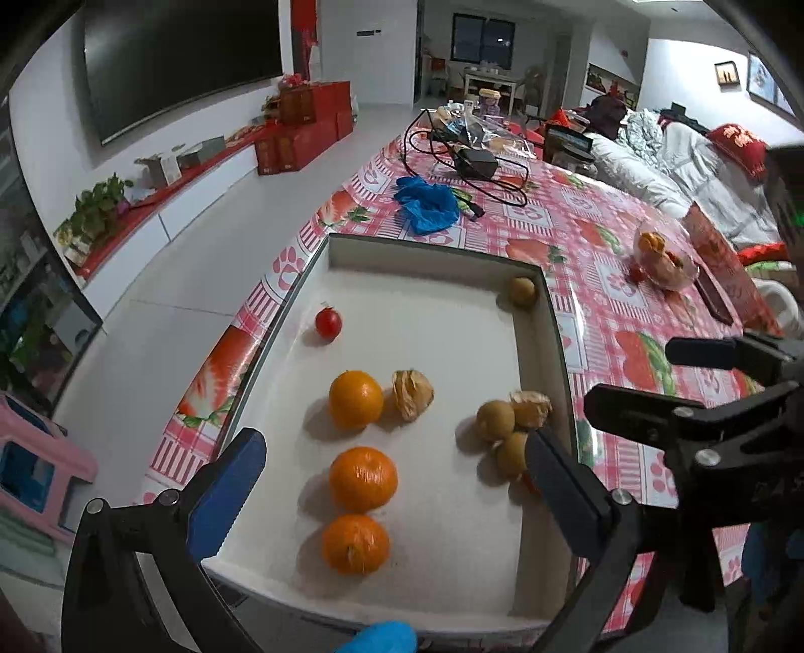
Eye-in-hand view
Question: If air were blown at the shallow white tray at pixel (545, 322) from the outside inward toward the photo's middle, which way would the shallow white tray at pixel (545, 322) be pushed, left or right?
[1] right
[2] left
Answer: [2] left

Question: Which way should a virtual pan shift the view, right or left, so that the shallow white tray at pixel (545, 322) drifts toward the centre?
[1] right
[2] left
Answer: [1] right

